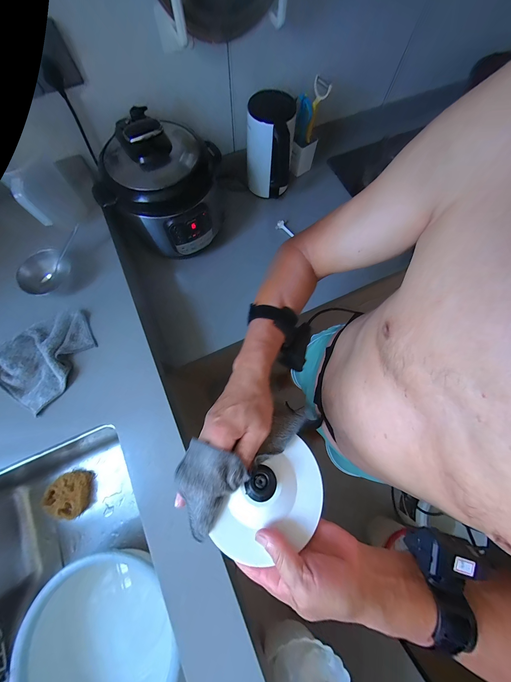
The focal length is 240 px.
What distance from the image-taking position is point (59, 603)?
548mm

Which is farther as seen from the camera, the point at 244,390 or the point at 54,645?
the point at 54,645

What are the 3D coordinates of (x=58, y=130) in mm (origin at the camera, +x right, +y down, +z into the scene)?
(-462, -490, 556)

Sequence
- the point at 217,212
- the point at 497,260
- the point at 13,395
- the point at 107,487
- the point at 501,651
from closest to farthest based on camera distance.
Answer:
the point at 497,260, the point at 501,651, the point at 13,395, the point at 107,487, the point at 217,212

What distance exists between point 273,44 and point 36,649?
158.3 centimetres

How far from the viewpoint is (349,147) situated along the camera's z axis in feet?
3.29

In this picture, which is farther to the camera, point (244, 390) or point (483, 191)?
point (244, 390)

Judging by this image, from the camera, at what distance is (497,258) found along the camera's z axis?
162 mm

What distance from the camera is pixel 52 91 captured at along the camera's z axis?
1.710 ft

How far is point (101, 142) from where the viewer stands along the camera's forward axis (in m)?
0.65

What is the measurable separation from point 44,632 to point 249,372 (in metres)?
0.77

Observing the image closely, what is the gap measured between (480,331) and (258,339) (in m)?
0.22

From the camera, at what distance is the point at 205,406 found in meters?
0.69

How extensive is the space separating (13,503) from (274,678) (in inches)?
26.53

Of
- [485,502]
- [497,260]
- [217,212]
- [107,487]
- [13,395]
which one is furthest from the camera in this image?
[217,212]

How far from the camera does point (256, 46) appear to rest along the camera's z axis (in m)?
0.72

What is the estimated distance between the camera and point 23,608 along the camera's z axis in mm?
525

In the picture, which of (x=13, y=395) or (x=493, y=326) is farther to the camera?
(x=13, y=395)

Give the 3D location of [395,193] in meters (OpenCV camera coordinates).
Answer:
(0.134, -0.141, 0.227)

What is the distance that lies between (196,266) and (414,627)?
0.91m

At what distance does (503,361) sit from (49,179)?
86.0cm

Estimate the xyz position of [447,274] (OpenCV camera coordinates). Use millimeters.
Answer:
(154, -53, 190)

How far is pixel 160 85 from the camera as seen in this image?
0.65 meters
